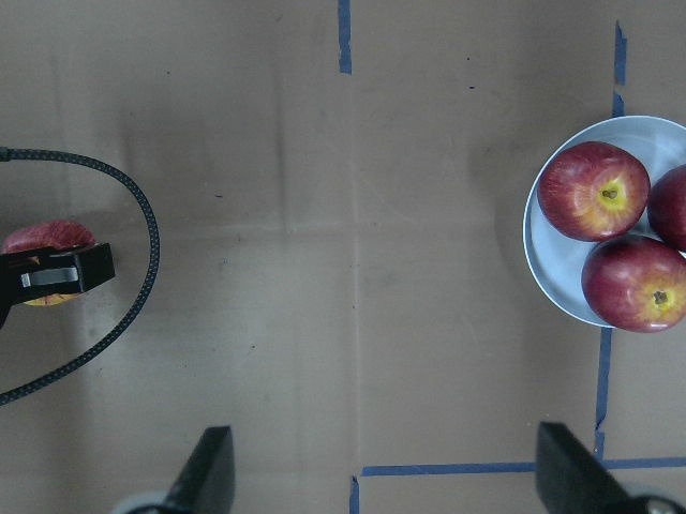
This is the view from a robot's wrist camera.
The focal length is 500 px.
To grasp the apple at x=594, y=187, the jaws have to slide right.
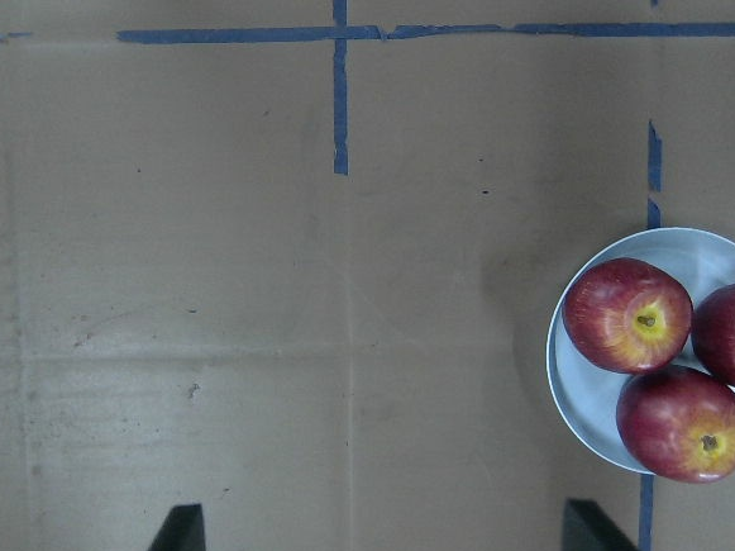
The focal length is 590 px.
To grasp the plate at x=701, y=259, the jaws have to slide right.
